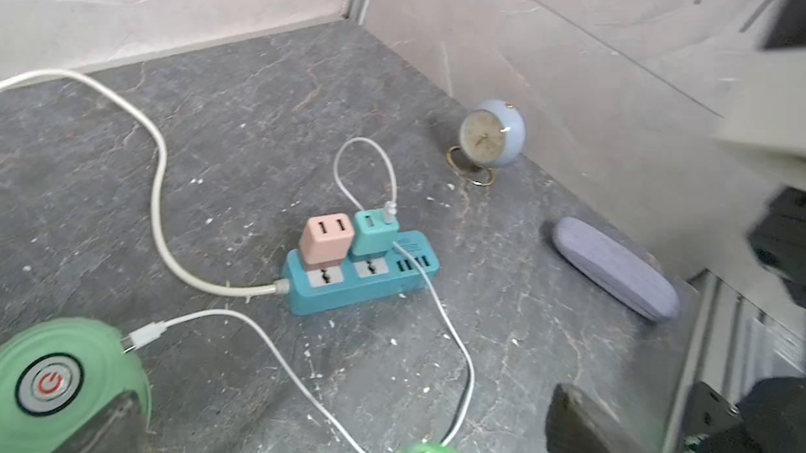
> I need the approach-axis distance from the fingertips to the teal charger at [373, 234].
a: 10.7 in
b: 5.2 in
a
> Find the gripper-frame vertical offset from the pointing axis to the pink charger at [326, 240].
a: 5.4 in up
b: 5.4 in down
b
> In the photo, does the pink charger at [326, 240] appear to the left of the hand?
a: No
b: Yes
b
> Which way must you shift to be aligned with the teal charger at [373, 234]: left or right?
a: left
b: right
b
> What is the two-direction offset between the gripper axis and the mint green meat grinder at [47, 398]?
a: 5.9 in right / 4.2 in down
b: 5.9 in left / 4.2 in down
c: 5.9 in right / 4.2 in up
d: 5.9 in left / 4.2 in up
b
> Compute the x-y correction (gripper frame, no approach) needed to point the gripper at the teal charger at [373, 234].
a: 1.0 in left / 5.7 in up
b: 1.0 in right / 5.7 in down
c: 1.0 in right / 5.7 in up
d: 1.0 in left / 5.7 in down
b
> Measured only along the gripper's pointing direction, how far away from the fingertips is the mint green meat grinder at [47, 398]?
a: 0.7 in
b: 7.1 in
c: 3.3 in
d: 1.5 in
c
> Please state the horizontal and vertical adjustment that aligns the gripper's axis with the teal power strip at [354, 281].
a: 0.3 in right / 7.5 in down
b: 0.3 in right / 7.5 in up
a
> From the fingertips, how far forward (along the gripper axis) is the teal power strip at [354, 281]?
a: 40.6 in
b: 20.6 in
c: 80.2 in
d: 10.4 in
d
